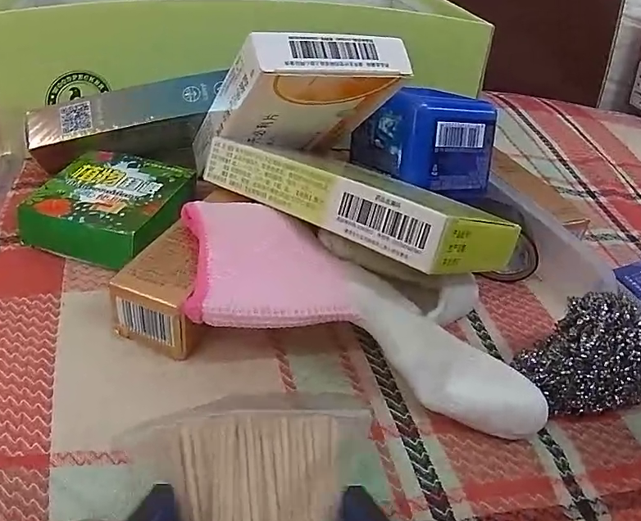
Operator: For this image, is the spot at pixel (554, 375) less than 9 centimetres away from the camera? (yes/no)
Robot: No
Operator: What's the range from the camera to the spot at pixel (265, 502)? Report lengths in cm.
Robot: 12.7 centimetres
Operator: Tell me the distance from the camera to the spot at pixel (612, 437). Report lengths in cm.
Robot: 19.7 centimetres
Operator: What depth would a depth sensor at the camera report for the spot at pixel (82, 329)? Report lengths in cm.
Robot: 20.6 centimetres
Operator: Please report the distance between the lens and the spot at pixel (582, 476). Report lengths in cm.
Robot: 18.1 centimetres
